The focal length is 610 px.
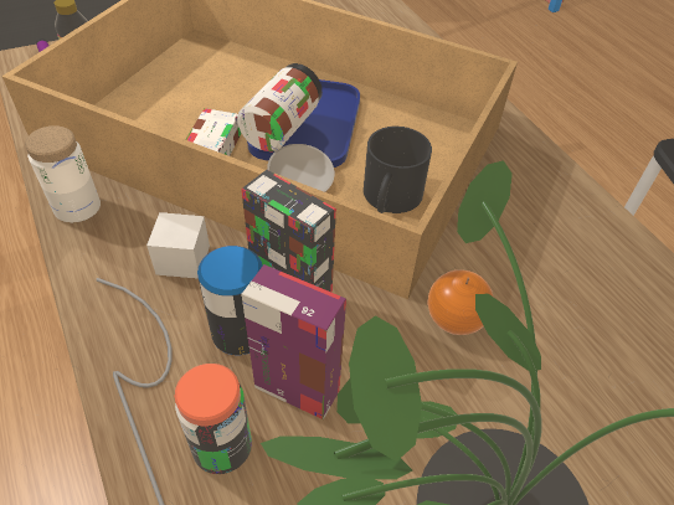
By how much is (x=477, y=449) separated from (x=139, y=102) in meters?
0.775

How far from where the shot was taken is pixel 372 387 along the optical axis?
0.782 ft

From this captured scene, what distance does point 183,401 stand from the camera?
1.720 ft

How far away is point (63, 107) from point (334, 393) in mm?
518

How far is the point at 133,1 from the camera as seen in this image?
3.229 ft

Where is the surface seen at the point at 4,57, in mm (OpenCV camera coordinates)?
(-566, -332, 1068)

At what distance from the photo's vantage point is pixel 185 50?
1101 mm

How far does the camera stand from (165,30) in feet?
3.538

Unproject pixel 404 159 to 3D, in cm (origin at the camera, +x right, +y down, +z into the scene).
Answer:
(9.8, -13.5, 88.5)

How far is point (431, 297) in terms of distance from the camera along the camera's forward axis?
70.3 centimetres

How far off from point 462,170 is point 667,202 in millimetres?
1347

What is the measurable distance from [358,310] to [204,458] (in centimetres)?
25.9

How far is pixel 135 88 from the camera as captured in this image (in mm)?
1020

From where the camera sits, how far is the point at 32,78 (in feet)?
2.832

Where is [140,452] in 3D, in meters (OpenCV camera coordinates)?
(-0.198, 0.202, 0.617)

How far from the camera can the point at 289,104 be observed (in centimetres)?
86.1
